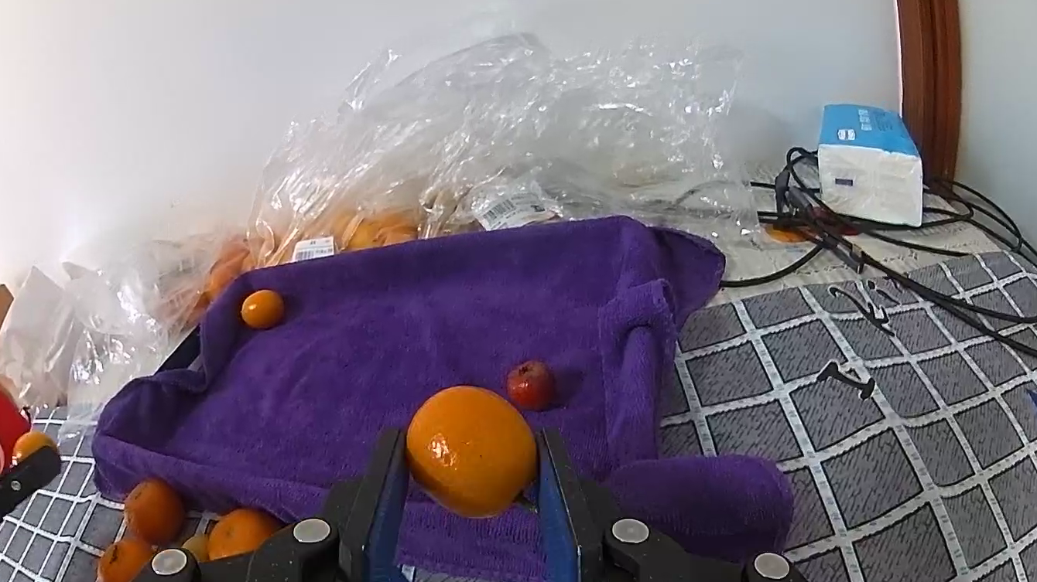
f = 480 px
Question: The red fruit near (531,384) and the purple towel near (400,328): which is further from the camera? Answer in a sentence.
Answer: It would be the purple towel.

Question: Estimate the red fruit near (531,384)'s real width, not how big it looks in the image. (Unit: inches) Answer in a sentence.
Answer: I'd put it at 0.9 in.

Question: What distance is the small orange near (262,309) from the camera at? (Unit: inches) Tell me briefly.
Answer: Around 14.0 in.

